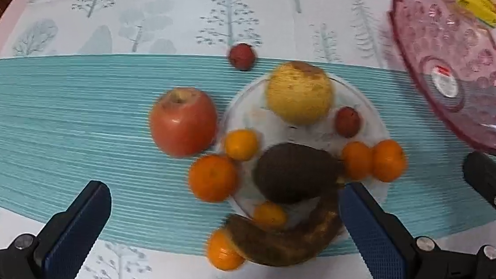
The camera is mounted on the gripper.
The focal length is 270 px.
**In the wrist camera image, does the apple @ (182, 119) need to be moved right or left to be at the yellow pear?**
Right.

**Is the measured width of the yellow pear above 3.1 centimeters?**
Yep.

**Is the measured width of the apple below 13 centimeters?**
Yep.

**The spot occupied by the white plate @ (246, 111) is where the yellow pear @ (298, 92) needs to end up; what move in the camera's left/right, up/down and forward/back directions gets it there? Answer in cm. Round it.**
4 centimeters to the left, 2 centimeters down and 5 centimeters forward.

